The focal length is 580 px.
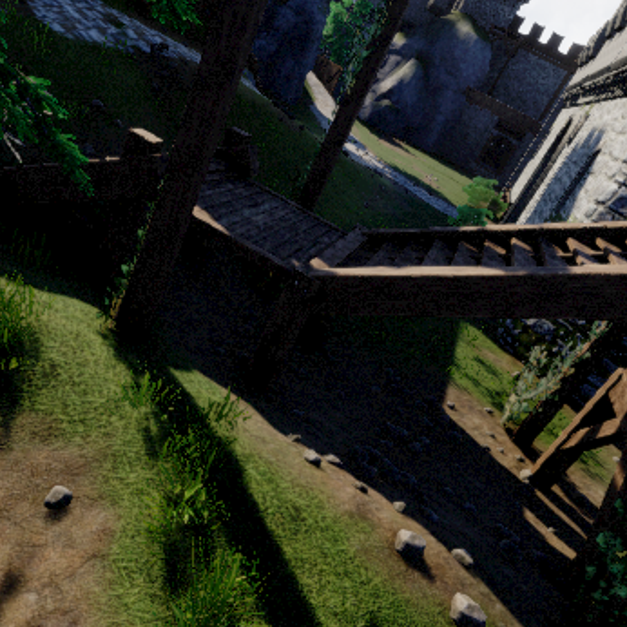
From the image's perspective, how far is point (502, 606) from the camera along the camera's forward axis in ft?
19.0

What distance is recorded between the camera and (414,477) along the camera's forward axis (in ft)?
25.6

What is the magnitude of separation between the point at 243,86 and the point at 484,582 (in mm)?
17357

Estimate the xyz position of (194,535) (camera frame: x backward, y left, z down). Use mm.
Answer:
(-4655, 994, 1864)

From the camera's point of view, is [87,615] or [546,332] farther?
[546,332]

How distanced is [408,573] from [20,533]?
3.42 meters

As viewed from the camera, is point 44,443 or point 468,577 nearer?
point 44,443

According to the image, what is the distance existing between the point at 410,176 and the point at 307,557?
34.2 m

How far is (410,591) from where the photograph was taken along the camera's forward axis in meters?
5.12

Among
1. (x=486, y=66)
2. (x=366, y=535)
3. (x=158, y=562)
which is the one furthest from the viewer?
(x=486, y=66)

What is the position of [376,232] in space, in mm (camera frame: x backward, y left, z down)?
(-9913, -1023, -1305)

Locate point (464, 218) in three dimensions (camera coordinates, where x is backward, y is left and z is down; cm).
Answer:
(-2884, -720, -444)

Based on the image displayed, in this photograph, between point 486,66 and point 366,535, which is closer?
point 366,535

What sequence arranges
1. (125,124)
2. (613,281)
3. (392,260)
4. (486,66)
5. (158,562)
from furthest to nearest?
(486,66) → (125,124) → (392,260) → (613,281) → (158,562)

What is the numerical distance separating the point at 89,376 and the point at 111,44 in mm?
11243

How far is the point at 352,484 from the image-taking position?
241 inches

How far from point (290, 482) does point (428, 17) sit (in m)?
55.8

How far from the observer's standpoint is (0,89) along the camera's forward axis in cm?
293

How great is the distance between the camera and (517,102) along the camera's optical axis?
5778cm

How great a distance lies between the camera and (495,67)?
57.5 meters

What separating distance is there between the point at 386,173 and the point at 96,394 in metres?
30.2

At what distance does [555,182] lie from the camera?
24778 millimetres

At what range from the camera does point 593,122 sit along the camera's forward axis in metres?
24.4
